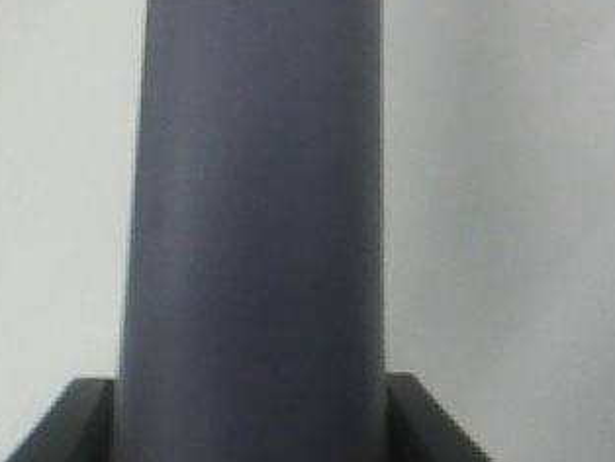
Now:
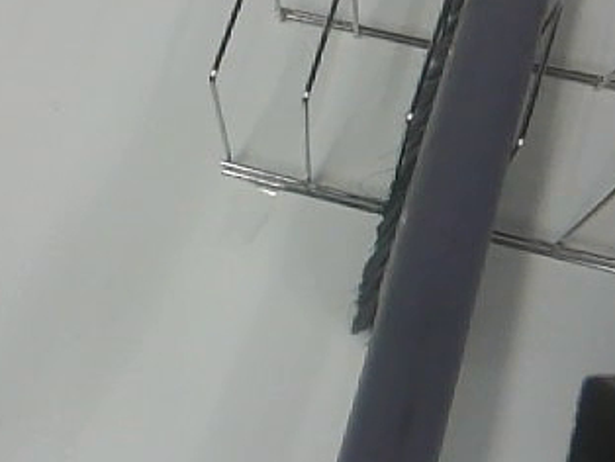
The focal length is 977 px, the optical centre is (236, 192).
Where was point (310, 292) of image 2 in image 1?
out of view
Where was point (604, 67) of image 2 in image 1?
out of view
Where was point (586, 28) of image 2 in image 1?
out of view
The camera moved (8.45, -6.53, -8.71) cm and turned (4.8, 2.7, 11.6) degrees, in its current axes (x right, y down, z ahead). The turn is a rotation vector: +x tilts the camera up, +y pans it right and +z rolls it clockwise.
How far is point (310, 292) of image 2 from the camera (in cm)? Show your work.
Same point in image 1: out of view, so can't triangulate
Depth by eye ~ 43.2 cm
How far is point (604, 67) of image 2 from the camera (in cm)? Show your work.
Same point in image 1: out of view, so can't triangulate
Depth by eye ~ 44.3 cm
